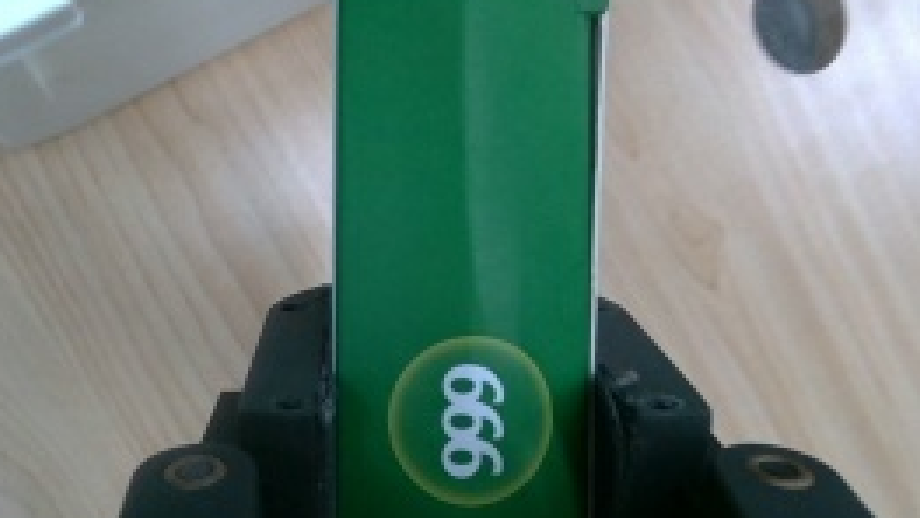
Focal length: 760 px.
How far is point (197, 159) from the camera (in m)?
0.281
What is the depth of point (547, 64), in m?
0.083
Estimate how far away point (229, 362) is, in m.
0.284
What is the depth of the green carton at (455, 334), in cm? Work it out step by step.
Real size ~ 2.8 cm
Edges: (339, 332), (594, 338)
Apparent size = sqrt((594 - 339)**2 + (338 - 332)**2) = 255 px
Distance = focal length * real size / apparent size = 760 * 2.8 / 255 = 8.3 cm
